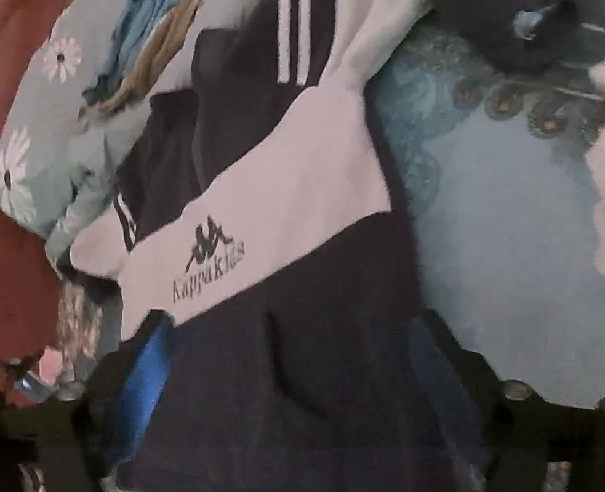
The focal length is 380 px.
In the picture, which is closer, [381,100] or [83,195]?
[381,100]

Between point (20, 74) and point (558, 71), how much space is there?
145.9cm

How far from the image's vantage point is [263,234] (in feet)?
0.94

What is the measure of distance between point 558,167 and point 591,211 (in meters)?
0.03

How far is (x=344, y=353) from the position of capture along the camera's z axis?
20.7cm

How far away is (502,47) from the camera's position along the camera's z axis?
162 millimetres

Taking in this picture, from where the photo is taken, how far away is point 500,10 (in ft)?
0.48

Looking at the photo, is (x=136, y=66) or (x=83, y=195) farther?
(x=83, y=195)

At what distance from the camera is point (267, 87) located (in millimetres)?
309

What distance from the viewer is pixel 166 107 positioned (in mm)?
417

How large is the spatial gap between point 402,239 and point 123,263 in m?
0.44

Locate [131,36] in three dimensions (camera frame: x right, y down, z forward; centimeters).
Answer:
(-31.5, -37.8, 56.0)

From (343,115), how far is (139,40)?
51.6 centimetres

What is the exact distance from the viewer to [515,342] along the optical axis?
148 millimetres

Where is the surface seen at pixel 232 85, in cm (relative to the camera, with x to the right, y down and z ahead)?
(-6.7, -15.3, 33.4)

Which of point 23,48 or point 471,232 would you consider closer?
point 471,232

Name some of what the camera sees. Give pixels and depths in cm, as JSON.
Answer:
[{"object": "jacket", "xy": [244, 186], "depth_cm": 32.2}]

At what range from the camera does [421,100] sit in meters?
0.21
